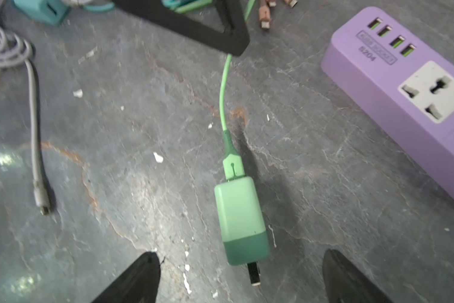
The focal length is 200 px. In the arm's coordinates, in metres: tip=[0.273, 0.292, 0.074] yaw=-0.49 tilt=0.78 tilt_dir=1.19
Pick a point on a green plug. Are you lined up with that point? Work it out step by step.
Green plug: at (245, 240)
Where the gripper would land if lowered vertically: (242, 250)
Error right in the picture ≈ 0.003 m
Error up in the picture ≈ 0.006 m
Picture right, in the arm's axes = (cos(yaw), sin(yaw)) = (cos(-0.49), sin(-0.49)) = (0.882, -0.471)
Picture up, in the arm's axes = (-sin(yaw), cos(yaw)) = (0.471, 0.882)
Move = error right * picture right + error up * picture up = 0.003 * (0.882, -0.471) + 0.006 * (0.471, 0.882) = (0.005, 0.004) m
New position = tip + move = (0.273, 0.292) + (0.005, 0.004) = (0.278, 0.296) m
Distance to move = sqrt(0.005^2 + 0.004^2) = 0.006 m
Lined up (within 0.02 m)? 0.006 < 0.02, so yes
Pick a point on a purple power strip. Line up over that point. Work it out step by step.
Purple power strip: at (375, 56)
Where the gripper would land if lowered vertically: (242, 250)
Error right in the picture ≈ 0.101 m
Error up in the picture ≈ 0.124 m
Picture right, in the arm's axes = (cos(yaw), sin(yaw)) = (cos(-0.49), sin(-0.49)) = (0.882, -0.471)
Picture up, in the arm's axes = (-sin(yaw), cos(yaw)) = (0.471, 0.882)
Move = error right * picture right + error up * picture up = 0.101 * (0.882, -0.471) + 0.124 * (0.471, 0.882) = (0.147, 0.062) m
New position = tip + move = (0.273, 0.292) + (0.147, 0.062) = (0.420, 0.354) m
Distance to move = sqrt(0.147^2 + 0.062^2) = 0.160 m
Lined up before moving (within 0.02 m)? 0.160 >= 0.02, so no
